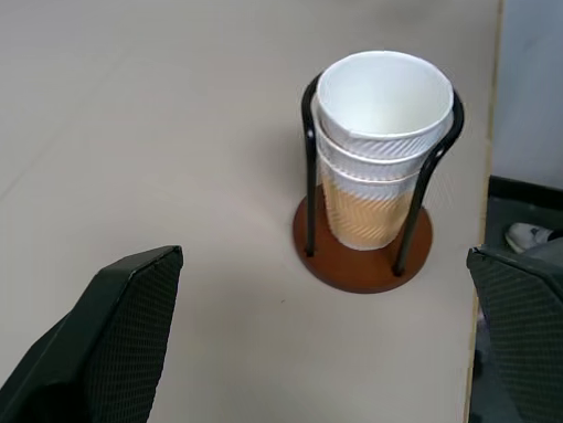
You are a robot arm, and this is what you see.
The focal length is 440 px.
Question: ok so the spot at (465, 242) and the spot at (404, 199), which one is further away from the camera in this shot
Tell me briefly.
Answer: The spot at (465, 242) is farther.

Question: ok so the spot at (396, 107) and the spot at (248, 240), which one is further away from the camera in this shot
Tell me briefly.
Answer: The spot at (248, 240) is farther.

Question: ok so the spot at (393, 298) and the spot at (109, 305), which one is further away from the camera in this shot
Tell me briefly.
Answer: The spot at (393, 298) is farther.

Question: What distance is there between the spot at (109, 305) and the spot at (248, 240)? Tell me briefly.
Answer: That's roughly 27.0 cm.

